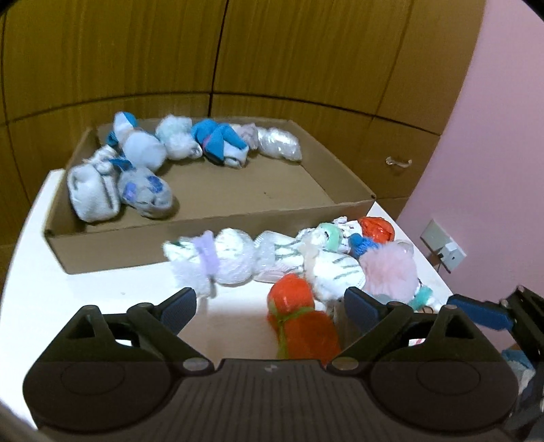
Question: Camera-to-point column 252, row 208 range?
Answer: It's 25.5cm away.

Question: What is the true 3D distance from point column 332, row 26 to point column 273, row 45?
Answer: approx 9.5cm

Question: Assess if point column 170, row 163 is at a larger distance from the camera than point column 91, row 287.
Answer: yep

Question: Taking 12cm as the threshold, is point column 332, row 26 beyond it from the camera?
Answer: yep

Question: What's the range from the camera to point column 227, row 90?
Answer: Looks like 31.6cm.

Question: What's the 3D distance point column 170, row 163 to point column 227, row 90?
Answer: Approximately 13.5cm.

